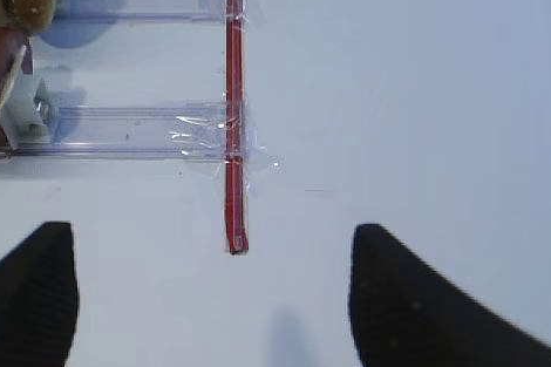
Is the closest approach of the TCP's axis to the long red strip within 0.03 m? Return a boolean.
false
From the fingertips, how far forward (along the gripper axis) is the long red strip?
0.23 m
